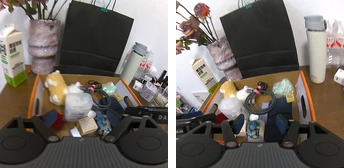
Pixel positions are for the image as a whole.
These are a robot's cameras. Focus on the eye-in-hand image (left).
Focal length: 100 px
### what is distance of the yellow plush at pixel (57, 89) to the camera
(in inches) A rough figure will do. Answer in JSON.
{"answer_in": 10}

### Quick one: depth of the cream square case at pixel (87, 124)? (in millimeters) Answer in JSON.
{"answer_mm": 230}

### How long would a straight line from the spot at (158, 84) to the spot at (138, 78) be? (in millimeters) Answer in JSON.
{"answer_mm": 252}

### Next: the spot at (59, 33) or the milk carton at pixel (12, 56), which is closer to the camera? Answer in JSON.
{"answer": "milk carton at pixel (12, 56)"}

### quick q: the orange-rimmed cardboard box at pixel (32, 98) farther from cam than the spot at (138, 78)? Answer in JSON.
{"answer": false}

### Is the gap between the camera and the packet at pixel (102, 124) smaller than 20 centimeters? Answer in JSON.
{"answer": false}

